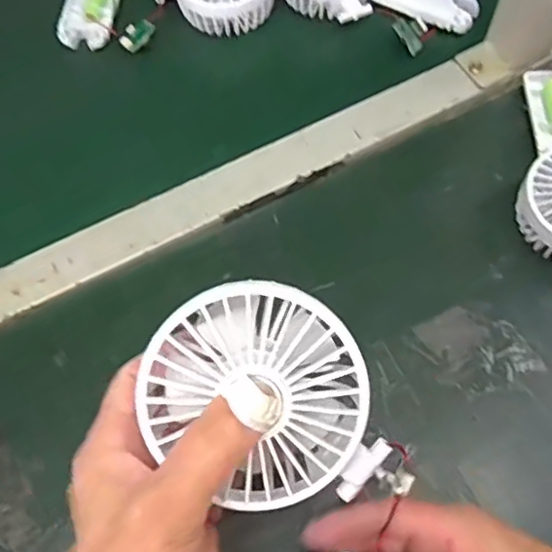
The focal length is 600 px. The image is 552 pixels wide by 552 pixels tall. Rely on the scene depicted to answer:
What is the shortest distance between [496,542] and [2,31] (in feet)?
2.090

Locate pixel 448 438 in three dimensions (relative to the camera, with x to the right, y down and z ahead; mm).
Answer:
(112, 106, 386)

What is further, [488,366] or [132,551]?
[488,366]

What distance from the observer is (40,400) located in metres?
0.405

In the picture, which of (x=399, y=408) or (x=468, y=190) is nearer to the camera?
(x=399, y=408)

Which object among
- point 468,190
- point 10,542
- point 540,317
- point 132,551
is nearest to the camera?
point 132,551

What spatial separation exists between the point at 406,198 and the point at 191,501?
0.327 meters

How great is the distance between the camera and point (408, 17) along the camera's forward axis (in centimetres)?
53.5

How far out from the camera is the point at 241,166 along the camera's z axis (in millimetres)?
478

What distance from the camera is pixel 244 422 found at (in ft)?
0.694

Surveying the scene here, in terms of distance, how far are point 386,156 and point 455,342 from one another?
0.162 metres

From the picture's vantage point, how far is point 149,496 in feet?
0.672

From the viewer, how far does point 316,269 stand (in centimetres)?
44.6

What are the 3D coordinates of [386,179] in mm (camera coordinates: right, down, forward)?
(87, -76, 476)

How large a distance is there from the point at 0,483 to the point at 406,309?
0.964ft

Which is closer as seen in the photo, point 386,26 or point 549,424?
point 549,424

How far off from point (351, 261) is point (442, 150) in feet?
0.412

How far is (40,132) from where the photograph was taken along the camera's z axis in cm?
64.5

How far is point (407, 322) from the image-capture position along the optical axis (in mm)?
423

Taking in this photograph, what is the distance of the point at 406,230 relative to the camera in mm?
458

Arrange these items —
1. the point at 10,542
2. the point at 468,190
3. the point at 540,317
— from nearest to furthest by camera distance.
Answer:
the point at 10,542 < the point at 540,317 < the point at 468,190

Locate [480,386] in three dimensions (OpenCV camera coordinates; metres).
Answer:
(0.137, 0.075, 0.401)

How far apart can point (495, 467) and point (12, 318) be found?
0.344 m
